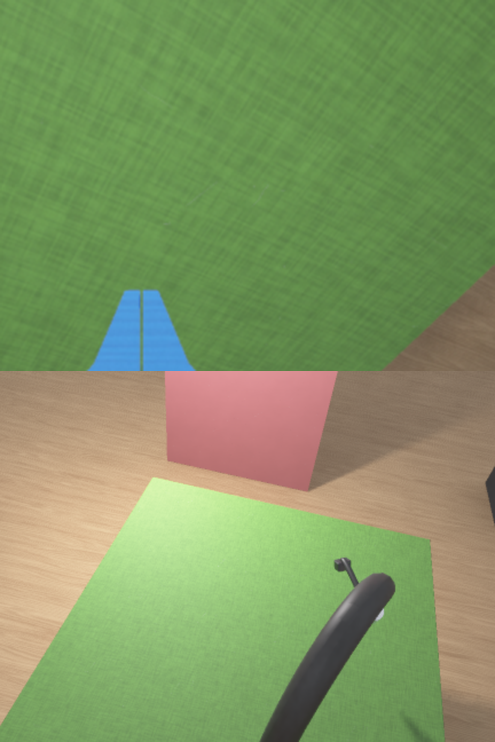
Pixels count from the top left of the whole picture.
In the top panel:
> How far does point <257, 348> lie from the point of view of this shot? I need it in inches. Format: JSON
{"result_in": 12.1}
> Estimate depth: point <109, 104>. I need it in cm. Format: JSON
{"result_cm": 19.9}
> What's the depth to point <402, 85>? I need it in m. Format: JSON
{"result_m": 0.242}
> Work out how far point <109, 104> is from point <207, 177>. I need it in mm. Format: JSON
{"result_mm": 65}
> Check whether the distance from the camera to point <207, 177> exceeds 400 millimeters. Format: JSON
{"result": false}
